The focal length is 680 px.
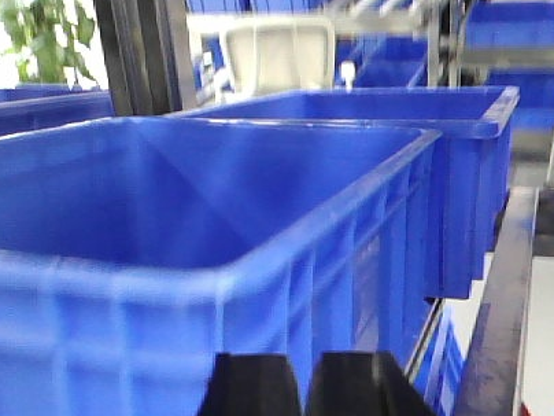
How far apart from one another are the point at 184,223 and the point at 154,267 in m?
0.061

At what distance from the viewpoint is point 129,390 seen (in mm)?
229

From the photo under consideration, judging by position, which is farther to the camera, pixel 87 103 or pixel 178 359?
pixel 87 103

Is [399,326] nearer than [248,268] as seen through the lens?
No

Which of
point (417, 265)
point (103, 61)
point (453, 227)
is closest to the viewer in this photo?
point (417, 265)

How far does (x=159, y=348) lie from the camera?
0.728 feet

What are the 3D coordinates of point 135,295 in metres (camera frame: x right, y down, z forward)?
(-0.045, 0.028, 0.216)

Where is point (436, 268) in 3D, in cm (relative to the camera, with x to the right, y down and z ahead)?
(14.7, 5.6, 61.7)

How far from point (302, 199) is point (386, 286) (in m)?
0.224

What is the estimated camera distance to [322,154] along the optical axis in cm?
61.0

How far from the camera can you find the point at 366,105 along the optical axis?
1057mm

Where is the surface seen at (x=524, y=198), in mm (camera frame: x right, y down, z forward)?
(347, -13, 939)

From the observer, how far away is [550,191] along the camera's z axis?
3.279 feet

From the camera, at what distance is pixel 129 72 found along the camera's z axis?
36.09 inches

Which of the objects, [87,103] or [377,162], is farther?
[87,103]

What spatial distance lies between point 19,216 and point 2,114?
1.065 ft

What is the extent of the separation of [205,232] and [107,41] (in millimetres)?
352

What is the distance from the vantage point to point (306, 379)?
0.294 m

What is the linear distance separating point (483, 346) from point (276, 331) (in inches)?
12.76

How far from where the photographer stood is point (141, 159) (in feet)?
2.212

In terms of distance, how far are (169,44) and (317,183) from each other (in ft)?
1.304

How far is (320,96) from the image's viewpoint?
1087 mm

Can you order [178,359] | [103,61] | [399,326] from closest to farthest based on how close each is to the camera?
1. [178,359]
2. [399,326]
3. [103,61]
